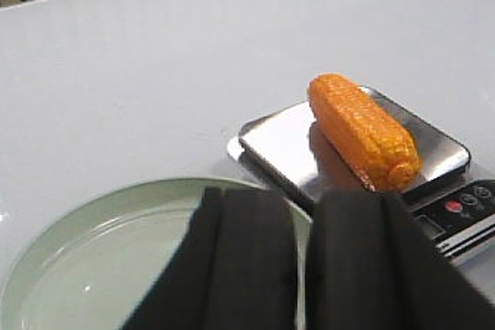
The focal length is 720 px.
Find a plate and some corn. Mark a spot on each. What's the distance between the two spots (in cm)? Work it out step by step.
Plate: at (81, 279), depth ≈ 45.8 cm
Corn: at (369, 139), depth ≈ 48.6 cm
Difference in the image plane ≈ 20.3 cm
Depth difference = 48.6 - 45.8 = 2.8 cm
Distance = √(difference in the image plane² + depth difference²) = √(20.3² + 2.8²) = 20.5 cm
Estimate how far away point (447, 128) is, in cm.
63.6
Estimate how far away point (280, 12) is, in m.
0.865
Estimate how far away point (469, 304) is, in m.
0.083
